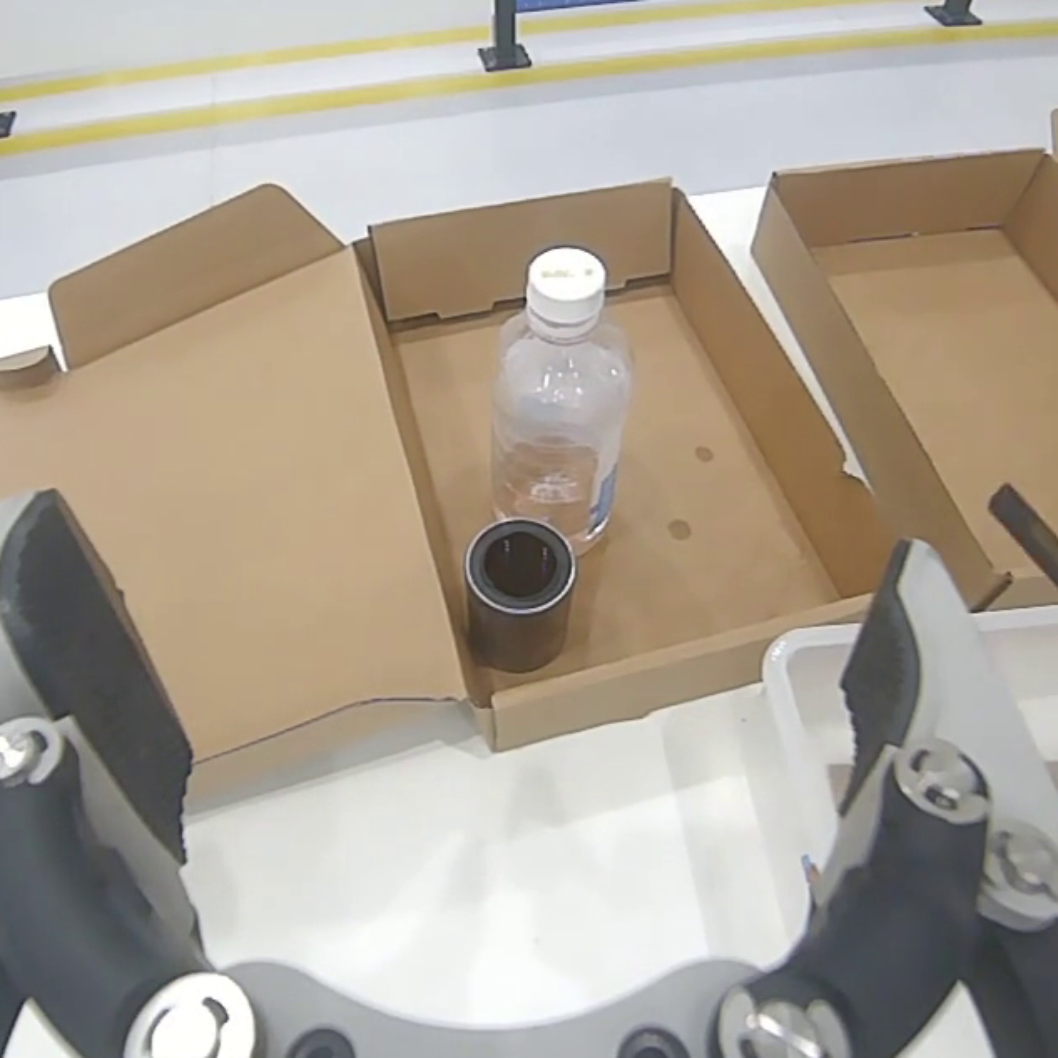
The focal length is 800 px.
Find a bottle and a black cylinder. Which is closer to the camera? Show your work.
Bottle: at (559, 360), depth ≈ 32.9 cm
Black cylinder: at (522, 569), depth ≈ 38.3 cm
Compare the depths: 32.9 < 38.3
Closer: bottle
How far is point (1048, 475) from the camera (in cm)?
47.4
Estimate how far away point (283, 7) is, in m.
2.163
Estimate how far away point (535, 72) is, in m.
2.272
